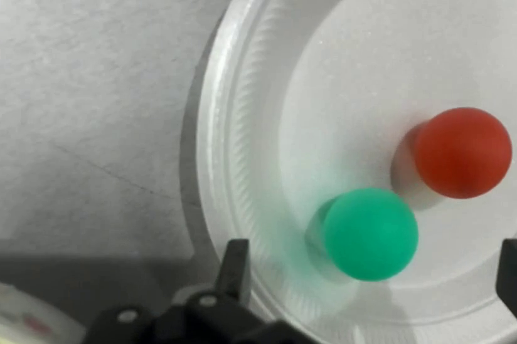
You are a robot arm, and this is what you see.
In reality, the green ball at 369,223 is 40 mm wide.
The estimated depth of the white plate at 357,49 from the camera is 197 mm.
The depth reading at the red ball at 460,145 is 184 mm.
